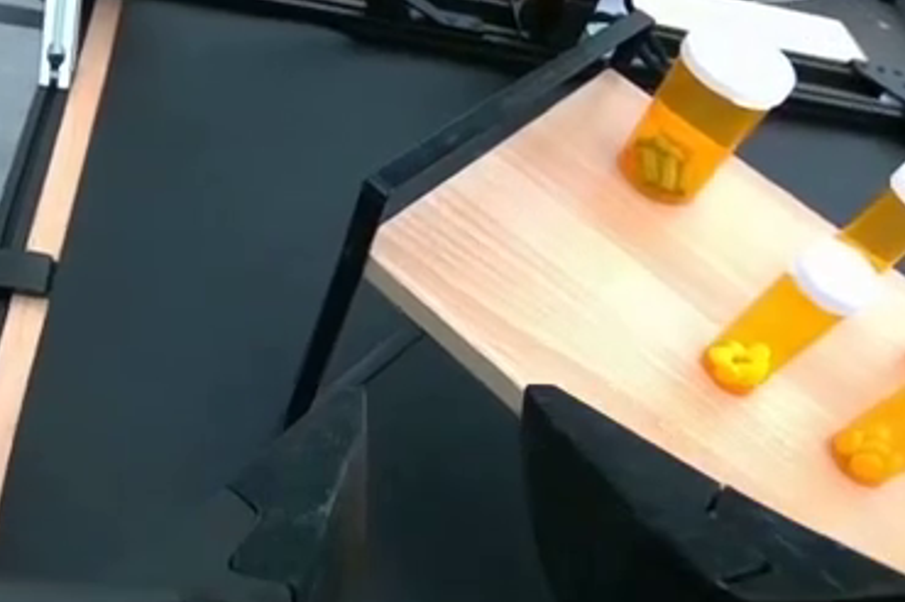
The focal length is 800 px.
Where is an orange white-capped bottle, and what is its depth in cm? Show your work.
Pixel: (827, 287)
Edges: (707, 373), (864, 256)
Span in the image = sqrt((864 - 707)^2 + (373 - 256)^2) = 196 px
Real span: about 6.5 cm
Depth = focal length * real span / span in the image = 800 * 6.5 / 196 = 26.5 cm
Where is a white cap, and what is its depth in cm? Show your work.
Pixel: (739, 67)
Edges: (684, 46), (790, 91)
Span in the image = sqrt((790 - 684)^2 + (91 - 46)^2) = 115 px
Real span: about 4.5 cm
Depth = focal length * real span / span in the image = 800 * 4.5 / 115 = 31.3 cm
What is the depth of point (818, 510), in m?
0.27
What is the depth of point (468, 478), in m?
0.41
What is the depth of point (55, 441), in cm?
36.8
